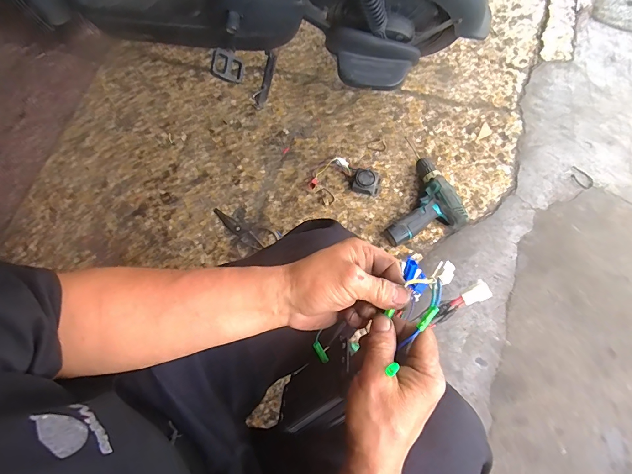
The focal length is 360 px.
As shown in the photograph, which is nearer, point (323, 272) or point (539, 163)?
point (323, 272)

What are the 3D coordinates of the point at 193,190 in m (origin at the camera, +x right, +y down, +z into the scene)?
(-0.313, -0.118, 0.907)

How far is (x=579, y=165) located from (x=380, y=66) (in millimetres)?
576

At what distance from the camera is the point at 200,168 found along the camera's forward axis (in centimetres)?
92.8

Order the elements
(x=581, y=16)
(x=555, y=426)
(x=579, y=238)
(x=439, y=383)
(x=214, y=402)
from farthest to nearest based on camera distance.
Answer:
(x=581, y=16)
(x=579, y=238)
(x=555, y=426)
(x=214, y=402)
(x=439, y=383)

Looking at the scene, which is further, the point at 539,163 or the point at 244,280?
the point at 539,163

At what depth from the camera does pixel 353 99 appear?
969 millimetres

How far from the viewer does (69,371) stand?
0.298 meters

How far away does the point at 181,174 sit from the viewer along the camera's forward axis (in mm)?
920

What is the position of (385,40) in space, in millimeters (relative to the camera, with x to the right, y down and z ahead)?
(153, -432, 782)

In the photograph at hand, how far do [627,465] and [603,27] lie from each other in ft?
3.770

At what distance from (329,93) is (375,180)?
30.1cm

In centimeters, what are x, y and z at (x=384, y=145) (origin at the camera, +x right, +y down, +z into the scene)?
(17.9, -23.9, 92.8)

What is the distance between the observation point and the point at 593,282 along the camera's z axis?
841mm

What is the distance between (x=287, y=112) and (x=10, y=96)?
770 millimetres

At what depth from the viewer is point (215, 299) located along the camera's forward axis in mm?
308

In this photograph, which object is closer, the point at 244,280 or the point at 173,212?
the point at 244,280

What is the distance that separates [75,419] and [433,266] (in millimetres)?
737

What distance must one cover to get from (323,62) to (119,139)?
1.966 ft

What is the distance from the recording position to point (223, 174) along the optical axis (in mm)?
918

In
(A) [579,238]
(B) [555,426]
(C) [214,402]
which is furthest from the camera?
(A) [579,238]

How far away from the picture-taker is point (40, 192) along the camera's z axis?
0.898 metres

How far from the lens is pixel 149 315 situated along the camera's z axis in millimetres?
300
